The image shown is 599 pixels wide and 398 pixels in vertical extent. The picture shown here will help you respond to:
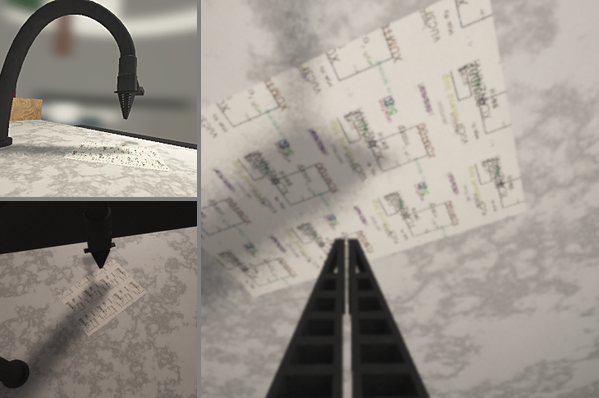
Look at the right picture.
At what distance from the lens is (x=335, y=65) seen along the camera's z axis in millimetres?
206

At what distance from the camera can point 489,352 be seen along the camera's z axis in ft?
1.70

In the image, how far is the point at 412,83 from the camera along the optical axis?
0.739ft

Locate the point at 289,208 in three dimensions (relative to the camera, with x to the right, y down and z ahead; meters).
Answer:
(-0.100, 0.006, 0.283)

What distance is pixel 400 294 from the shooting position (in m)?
0.40

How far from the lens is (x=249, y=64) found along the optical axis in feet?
0.64

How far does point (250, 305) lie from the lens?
1.212 feet

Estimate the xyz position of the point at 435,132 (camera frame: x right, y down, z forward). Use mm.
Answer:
(26, -54, 257)

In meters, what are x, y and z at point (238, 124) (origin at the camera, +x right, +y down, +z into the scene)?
(-0.121, -0.056, 0.222)

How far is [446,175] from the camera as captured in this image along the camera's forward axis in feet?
0.94

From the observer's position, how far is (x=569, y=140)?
0.28 m

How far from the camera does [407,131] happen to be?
0.825 ft
